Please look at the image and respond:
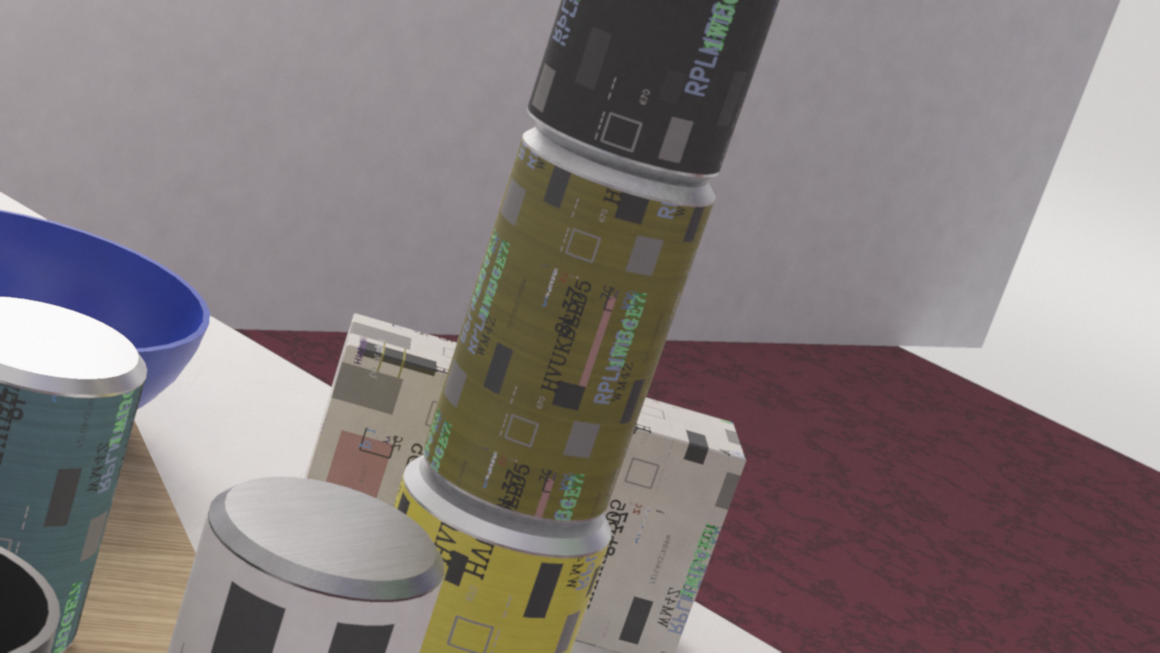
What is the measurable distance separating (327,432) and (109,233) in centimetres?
283.7

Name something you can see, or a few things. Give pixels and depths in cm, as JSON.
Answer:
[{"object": "can", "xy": [563, 335], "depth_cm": 62.0}]

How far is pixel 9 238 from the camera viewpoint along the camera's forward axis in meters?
0.924

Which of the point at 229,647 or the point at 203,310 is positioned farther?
the point at 203,310

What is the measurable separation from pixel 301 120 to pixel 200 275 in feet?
1.149

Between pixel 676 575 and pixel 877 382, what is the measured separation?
13.720 feet

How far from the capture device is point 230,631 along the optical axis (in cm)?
56.9

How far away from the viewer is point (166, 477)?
858mm

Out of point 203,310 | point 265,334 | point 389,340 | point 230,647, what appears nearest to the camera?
point 230,647

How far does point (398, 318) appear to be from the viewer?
4087mm

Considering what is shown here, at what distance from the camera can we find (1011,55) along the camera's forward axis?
514.6 cm

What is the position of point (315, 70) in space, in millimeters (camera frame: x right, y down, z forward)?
(-498, -481, 3676)

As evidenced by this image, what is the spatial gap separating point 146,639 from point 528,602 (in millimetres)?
161

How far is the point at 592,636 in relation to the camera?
83.2cm

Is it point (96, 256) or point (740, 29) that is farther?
point (96, 256)

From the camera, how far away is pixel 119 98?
342.2 cm

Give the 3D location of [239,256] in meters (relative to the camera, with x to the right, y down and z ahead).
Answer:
(-0.651, -0.134, 3.744)

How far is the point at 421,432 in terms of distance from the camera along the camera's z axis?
2.625 ft
